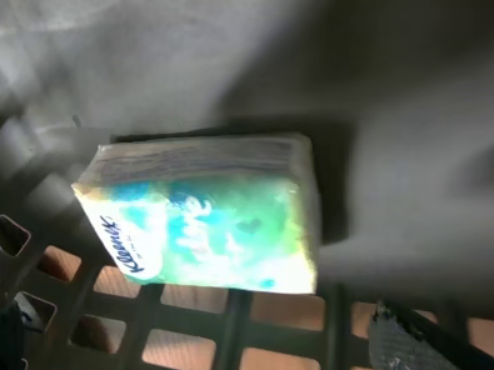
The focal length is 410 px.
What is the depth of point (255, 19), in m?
0.105
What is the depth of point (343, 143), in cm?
12.2
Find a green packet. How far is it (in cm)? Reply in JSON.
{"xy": [201, 205], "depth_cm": 12.0}
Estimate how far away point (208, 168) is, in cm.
12.2
